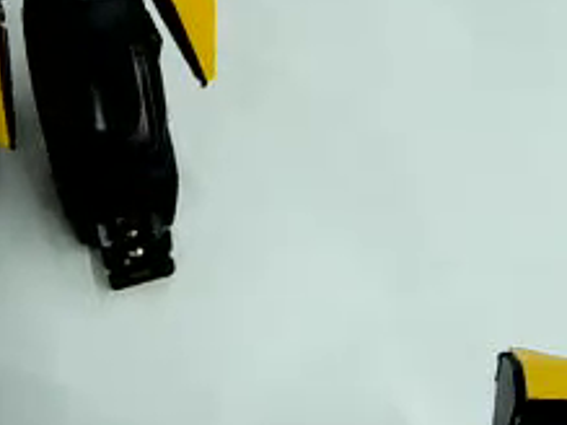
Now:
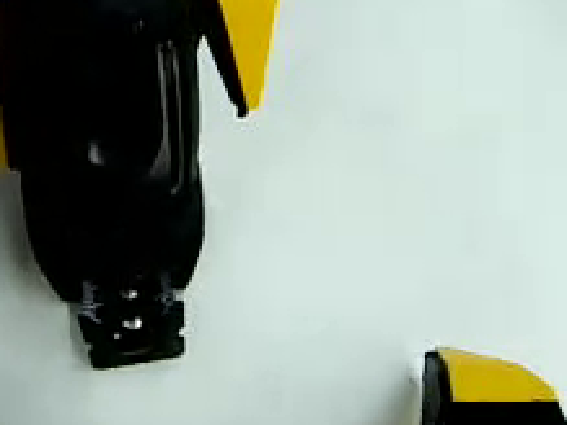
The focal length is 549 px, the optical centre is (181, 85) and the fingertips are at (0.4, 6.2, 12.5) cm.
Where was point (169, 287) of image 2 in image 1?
[159, 224]
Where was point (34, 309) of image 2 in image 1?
[61, 253]
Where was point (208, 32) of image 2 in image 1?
[170, 30]
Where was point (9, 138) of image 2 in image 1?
[9, 125]
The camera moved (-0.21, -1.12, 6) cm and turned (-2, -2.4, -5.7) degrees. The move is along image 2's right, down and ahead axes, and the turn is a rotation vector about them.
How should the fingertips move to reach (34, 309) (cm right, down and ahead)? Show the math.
Match in image 1: (61, 253)
Lens distortion: too large to triangulate
Depth by eye ≈ 13.8 cm
Right of the camera ≈ -4.0 cm
Down from the camera ≈ 6.1 cm
Offset = (right, down, depth) − fingertips = (-4.0, 6.1, 13.8) − (0.4, 6.2, 12.5) = (-4.4, -0.1, 1.3) cm
Is that point where the fingertips would close? maybe
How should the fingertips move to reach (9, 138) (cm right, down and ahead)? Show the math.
Match in image 1: (9, 125)
Lens distortion: small
Corrected for the turn = (9, 125) rotated by (2, 2.4, 5.7) degrees = (32, 90)
Parallax in y = 90 − 138 = -48 px
Pixels from centre = 90 − 85 = 5 px
Depth = (focal length × move down − pixels from centre × move ahead) ÷ parallax = (549 × (-1.12) − 5 × 6) ÷ (-48) = (-614.88 − 30) ÷ (-48) = -644.88 ÷ (-48) = 13.4 cm
Right of the camera ≈ -4.4 cm
Down from the camera ≈ 1.3 cm
Offset = (right, down, depth) − fingertips = (-4.4, 1.3, 13.4) − (0.4, 6.2, 12.5) = (-4.8, -4.9, 0.9) cm
Is that point where the fingertips would close? no
